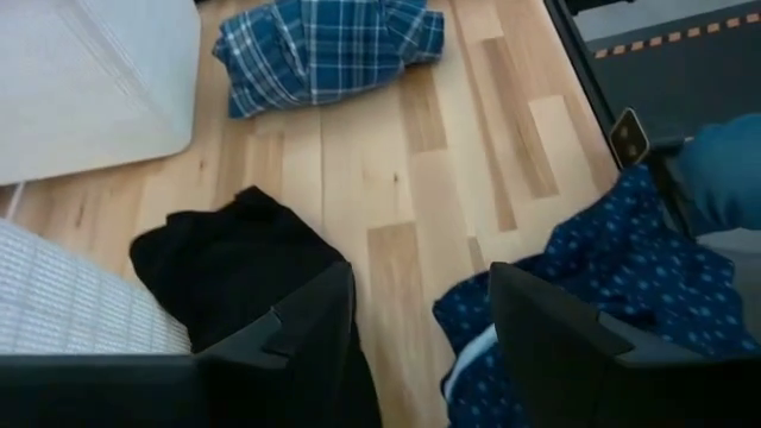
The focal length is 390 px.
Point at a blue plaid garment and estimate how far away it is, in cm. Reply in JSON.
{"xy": [307, 51], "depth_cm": 38.4}
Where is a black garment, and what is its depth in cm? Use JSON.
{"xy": [228, 259], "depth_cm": 31.8}
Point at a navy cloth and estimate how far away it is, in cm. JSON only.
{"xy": [616, 259], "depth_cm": 26.4}
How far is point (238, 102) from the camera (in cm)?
43.2
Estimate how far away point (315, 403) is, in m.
0.071
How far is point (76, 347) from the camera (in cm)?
22.3
